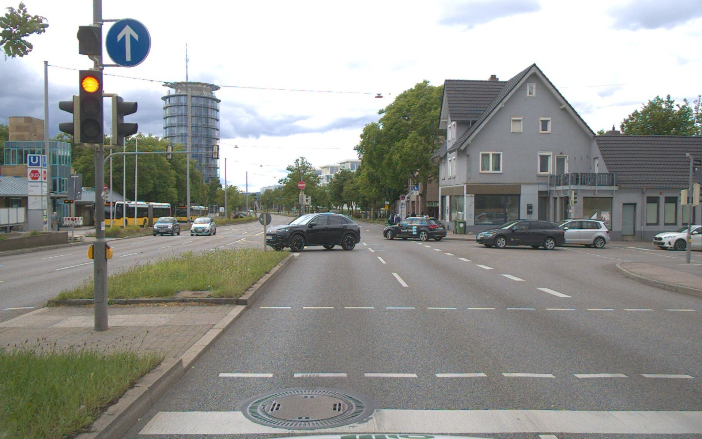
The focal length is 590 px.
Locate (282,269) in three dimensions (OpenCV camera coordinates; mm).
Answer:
(-1919, 1296, 15142)

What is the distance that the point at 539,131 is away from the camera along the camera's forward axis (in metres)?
44.0

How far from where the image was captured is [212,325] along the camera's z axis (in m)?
8.05

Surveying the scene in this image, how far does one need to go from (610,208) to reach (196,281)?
119 ft

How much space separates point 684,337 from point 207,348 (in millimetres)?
6142

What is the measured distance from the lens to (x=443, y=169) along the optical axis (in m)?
53.4

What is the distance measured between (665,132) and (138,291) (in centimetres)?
5081

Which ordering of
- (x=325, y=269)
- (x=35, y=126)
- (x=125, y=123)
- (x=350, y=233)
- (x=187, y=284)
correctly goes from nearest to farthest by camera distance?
(x=125, y=123) < (x=187, y=284) < (x=325, y=269) < (x=350, y=233) < (x=35, y=126)

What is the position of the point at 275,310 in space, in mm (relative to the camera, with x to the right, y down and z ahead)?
(-1321, 1455, 9582)

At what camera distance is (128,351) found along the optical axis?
5.72m

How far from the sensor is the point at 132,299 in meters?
9.76

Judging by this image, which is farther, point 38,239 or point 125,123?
point 38,239

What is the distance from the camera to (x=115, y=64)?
7365 millimetres

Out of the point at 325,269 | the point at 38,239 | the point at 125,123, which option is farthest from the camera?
the point at 38,239

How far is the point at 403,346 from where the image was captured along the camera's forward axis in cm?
693

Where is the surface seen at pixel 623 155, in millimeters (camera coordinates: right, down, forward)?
(18988, -4091, 42040)

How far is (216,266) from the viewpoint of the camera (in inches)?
532

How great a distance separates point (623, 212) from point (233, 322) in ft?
124

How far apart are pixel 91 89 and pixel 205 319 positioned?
333 centimetres

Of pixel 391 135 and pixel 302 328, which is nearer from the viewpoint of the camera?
pixel 302 328

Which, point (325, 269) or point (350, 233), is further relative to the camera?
point (350, 233)

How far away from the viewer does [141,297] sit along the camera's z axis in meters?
9.95

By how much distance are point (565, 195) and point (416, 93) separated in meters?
28.2
